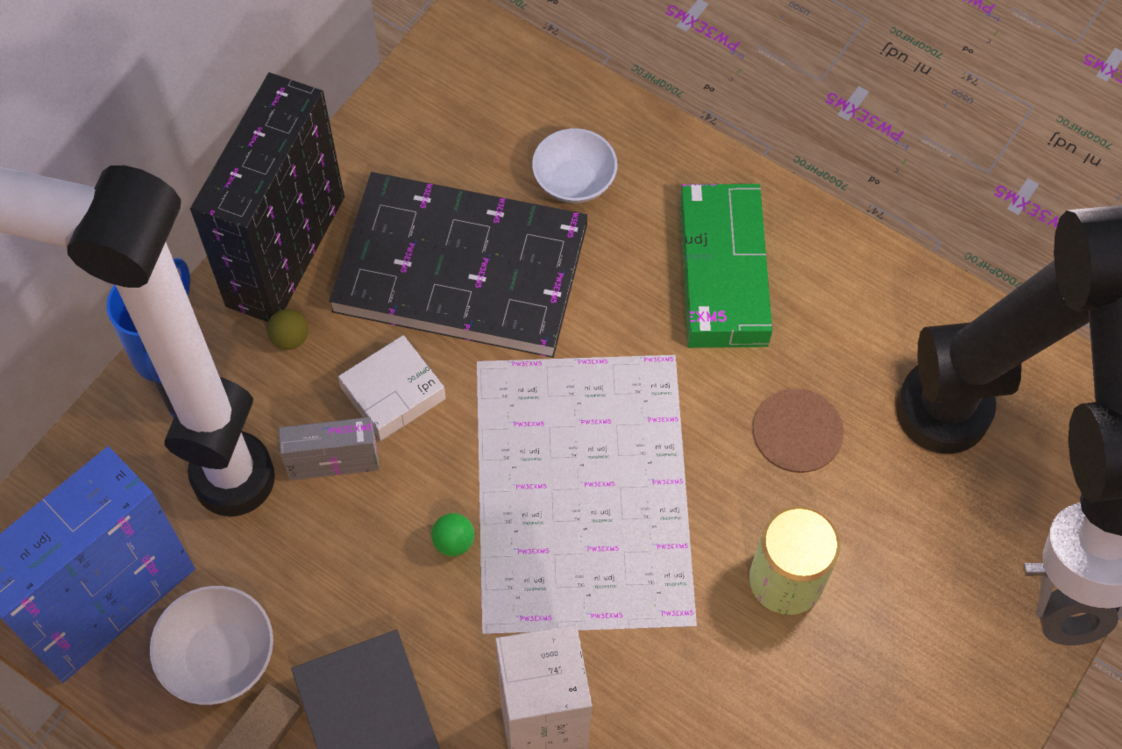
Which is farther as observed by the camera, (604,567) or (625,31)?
(625,31)

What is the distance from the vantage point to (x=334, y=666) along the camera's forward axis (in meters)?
1.59

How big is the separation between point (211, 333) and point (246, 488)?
0.662 feet

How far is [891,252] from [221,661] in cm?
82.9

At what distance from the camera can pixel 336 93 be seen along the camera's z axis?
2228 millimetres

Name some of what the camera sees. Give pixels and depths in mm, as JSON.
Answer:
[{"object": "bowl", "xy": [211, 645], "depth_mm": 1631}]

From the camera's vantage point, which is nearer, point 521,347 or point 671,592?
point 671,592

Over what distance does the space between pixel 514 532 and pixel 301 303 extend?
34.8cm

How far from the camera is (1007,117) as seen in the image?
3002 mm

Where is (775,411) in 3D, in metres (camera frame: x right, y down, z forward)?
(0.222, 0.039, 1.745)

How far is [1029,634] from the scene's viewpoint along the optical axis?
5.404 ft

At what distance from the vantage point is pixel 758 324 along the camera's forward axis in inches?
68.92

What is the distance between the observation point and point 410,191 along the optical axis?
1.83 meters

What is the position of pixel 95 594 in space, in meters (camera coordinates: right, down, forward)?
(-0.426, 0.201, 1.537)

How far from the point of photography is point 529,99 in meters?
1.92

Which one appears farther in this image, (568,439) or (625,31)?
(625,31)

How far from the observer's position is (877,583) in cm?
166.9

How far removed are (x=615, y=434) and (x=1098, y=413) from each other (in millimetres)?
607
